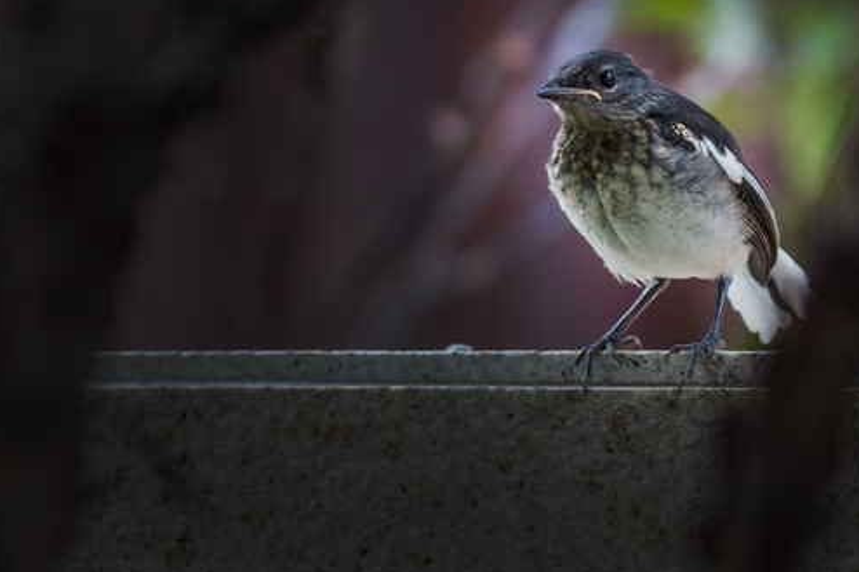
what is distance of the bird located at (666, 202) to the camera
A rough figure will do.
=> ~78 centimetres
